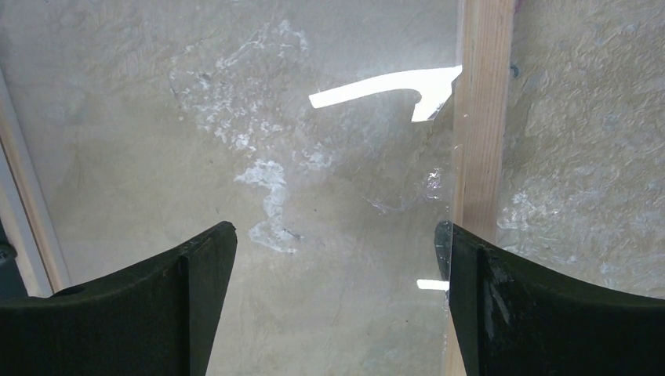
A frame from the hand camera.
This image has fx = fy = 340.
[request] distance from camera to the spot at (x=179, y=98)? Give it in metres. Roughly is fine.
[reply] Approximately 0.20 m.
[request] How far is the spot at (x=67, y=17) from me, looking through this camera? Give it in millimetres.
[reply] About 204 mm from the camera.
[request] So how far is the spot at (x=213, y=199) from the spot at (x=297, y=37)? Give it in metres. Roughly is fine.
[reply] ~0.11 m
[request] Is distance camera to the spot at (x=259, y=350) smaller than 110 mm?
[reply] no
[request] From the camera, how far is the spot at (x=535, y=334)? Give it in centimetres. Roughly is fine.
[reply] Depth: 7 cm.
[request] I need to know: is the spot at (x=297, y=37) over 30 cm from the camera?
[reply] no
